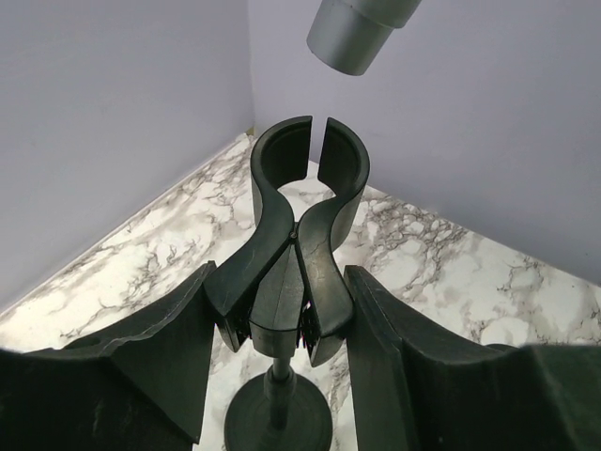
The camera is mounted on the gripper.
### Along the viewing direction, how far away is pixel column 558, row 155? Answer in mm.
486

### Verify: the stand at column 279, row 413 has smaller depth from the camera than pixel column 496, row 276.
yes

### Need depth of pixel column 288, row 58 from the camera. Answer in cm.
62.1

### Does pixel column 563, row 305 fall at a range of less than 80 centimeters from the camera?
yes

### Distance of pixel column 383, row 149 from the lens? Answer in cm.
62.8

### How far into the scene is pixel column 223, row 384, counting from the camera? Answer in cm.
40.3

